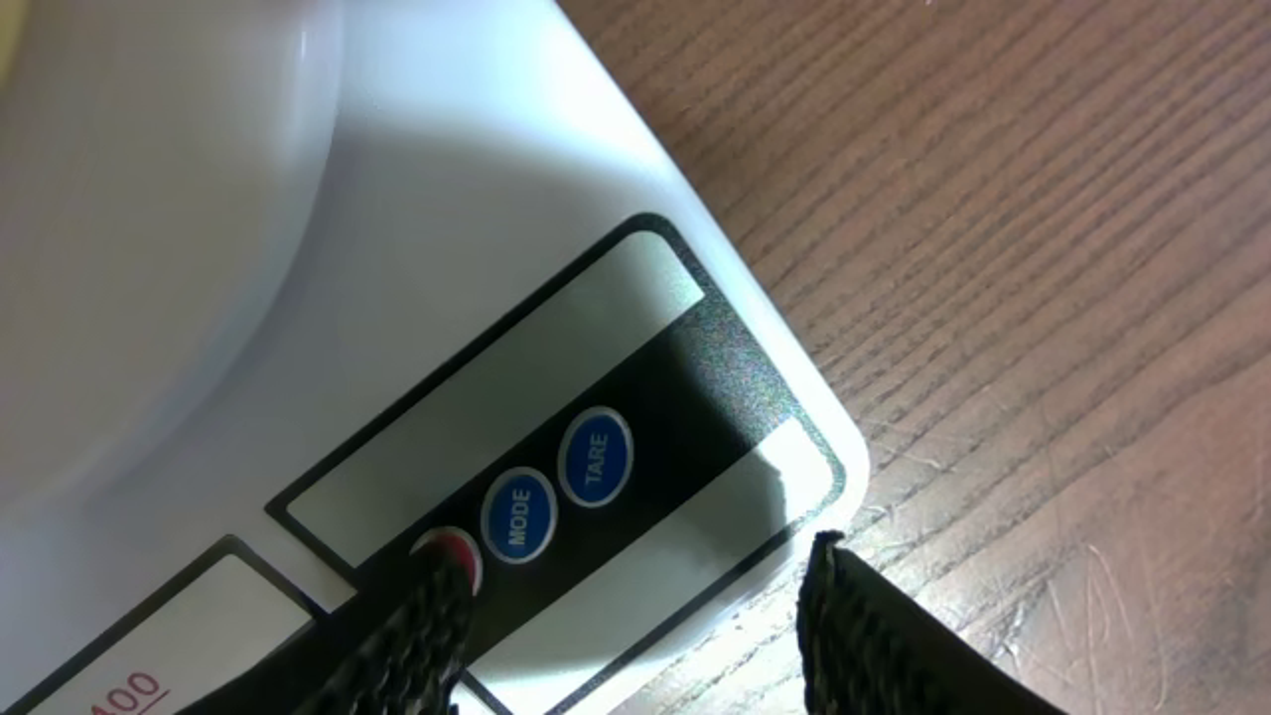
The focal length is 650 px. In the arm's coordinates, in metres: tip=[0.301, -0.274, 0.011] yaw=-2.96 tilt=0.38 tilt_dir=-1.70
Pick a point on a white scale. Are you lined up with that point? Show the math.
White scale: pixel (298, 298)
Where the gripper would land: (631, 573)
Offset right in the image ≈ -0.044 m
Offset up in the image ≈ 0.043 m
Image right, in the arm's axes = (cos(yaw), sin(yaw)) = (cos(-2.96), sin(-2.96)) = (-0.984, -0.181)
Image up, in the arm's axes = (-sin(yaw), cos(yaw)) = (0.181, -0.984)
Move = offset right × image right + offset up × image up = -0.044 × (-0.984, -0.181) + 0.043 × (0.181, -0.984) = (0.051, -0.034) m
New position = tip + move = (0.301, -0.274) + (0.051, -0.034) = (0.352, -0.308) m
Length of the move = √(0.051² + (-0.034)²) = 0.061 m
Lined up (within 0.02 m)? 0.061 ≥ 0.02, so no
